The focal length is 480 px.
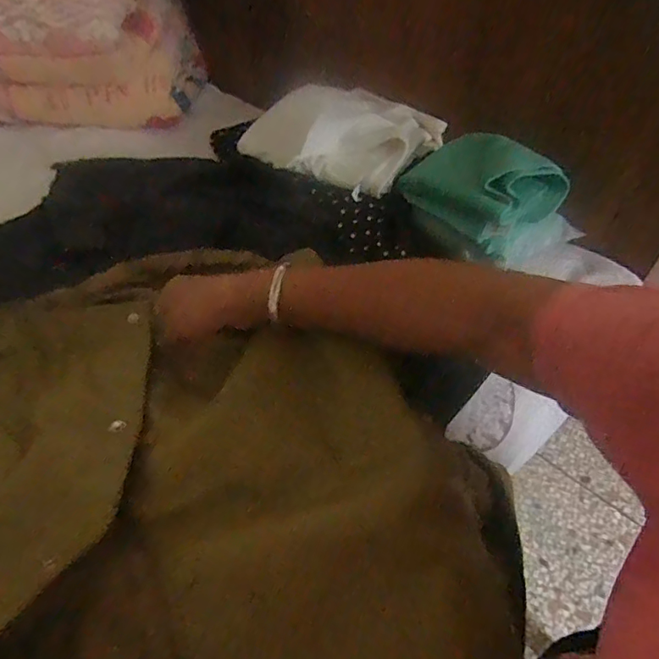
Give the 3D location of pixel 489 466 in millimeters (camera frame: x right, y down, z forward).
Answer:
(143, 122, 430)

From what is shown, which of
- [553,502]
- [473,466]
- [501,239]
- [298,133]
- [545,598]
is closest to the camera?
[473,466]

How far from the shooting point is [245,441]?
380 mm

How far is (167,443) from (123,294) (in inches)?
7.14

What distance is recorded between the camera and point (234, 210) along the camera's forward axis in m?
0.589

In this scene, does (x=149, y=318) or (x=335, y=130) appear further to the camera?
(x=335, y=130)

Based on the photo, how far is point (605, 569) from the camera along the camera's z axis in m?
0.875

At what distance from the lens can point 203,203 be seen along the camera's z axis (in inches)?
23.12

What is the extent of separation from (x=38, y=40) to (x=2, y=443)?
2.005ft

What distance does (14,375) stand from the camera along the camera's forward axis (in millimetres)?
410

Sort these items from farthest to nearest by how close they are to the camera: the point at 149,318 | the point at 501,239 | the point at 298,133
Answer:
the point at 298,133
the point at 501,239
the point at 149,318

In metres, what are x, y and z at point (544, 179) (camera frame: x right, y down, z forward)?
(0.228, -0.159, 0.511)

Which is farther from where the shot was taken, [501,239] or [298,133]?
[298,133]

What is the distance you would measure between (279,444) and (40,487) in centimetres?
17.1

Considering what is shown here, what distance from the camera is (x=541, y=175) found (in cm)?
50.8

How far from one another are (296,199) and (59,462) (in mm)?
397

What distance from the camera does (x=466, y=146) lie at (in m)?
0.555

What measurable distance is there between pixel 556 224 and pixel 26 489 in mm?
583

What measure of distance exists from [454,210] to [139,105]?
22.01 inches

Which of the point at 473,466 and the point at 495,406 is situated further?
the point at 495,406

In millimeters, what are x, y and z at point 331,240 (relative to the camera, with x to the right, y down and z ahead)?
(3, -109, 595)

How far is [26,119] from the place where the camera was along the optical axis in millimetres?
780

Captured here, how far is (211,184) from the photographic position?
59.1cm
